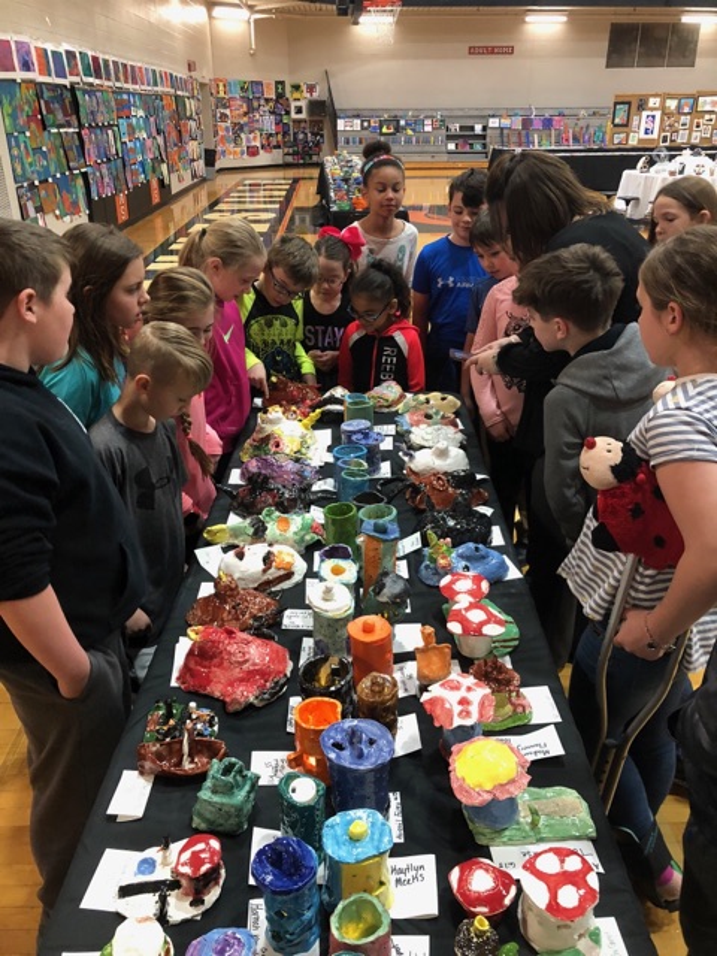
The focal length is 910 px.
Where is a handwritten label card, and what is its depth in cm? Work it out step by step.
Location: (535, 847)
Opposite edges: (492, 856), (595, 852)
Span in pixels = sqrt((595 - 492)**2 + (856 - 852)**2) = 103 px
Real span ~ 13.6 cm
Depth = focal length * real span / span in pixels = 910 * 13.6 / 103 = 120.2 cm
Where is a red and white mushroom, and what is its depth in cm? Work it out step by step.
Location: (559, 901)
Opposite edges: (553, 847), (563, 949)
Span in pixels = sqrt((563 - 553)**2 + (949 - 847)**2) = 102 px
Real span ~ 12.1 cm
Depth = focal length * real span / span in pixels = 910 * 12.1 / 102 = 108.0 cm
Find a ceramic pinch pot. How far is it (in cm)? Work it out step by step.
Location: (357, 856)
Opposite edges: (351, 895), (362, 807)
Span in pixels = sqrt((362 - 351)**2 + (895 - 807)**2) = 89 px
Real span ~ 10.6 cm
Depth = focal length * real span / span in pixels = 910 * 10.6 / 89 = 108.4 cm
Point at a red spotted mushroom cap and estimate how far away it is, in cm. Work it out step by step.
Location: (560, 883)
Opposite edges: (528, 858), (592, 907)
Span in pixels = sqrt((592 - 528)**2 + (907 - 858)**2) = 81 px
Real span ~ 9.6 cm
Depth = focal length * real span / span in pixels = 910 * 9.6 / 81 = 107.9 cm
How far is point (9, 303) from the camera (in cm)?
129.6
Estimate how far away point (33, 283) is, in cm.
131.0
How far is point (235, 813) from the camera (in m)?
1.217
